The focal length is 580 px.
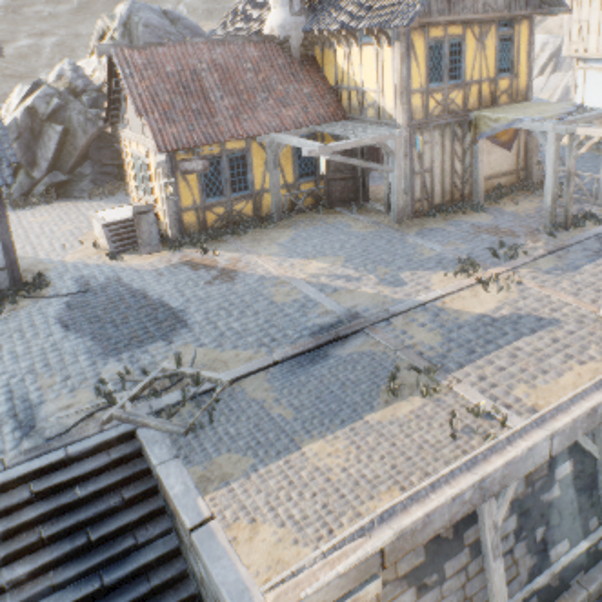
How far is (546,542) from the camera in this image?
9.85 m

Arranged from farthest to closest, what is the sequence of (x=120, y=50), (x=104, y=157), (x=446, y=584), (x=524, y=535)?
1. (x=104, y=157)
2. (x=120, y=50)
3. (x=524, y=535)
4. (x=446, y=584)

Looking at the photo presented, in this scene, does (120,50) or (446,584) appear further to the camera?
(120,50)

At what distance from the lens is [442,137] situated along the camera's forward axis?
17476mm

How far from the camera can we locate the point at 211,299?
1405 centimetres

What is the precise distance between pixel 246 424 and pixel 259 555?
246 cm

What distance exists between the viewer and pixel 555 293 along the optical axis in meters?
13.0

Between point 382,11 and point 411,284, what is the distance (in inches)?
313

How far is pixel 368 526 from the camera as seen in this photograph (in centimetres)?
792

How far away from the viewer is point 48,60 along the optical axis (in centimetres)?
5605

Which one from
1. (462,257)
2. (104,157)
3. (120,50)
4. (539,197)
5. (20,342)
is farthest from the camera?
(104,157)

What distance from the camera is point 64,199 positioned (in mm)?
23076

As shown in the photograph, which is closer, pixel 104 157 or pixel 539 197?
pixel 539 197

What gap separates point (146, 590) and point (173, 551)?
572mm

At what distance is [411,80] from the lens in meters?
16.1

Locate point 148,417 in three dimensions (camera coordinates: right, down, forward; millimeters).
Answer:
(-2453, 1774, 9959)

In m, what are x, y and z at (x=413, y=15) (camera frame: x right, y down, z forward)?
(2.99, -7.55, 14.24)

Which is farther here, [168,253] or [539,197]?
[539,197]

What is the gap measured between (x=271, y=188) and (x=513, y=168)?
8581 millimetres

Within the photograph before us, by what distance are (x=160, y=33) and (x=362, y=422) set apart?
2011cm

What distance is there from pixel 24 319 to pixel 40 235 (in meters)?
6.31

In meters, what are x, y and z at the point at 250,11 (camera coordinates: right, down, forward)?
(-2.17, -12.21, 22.83)

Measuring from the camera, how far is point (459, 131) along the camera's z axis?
17790 mm
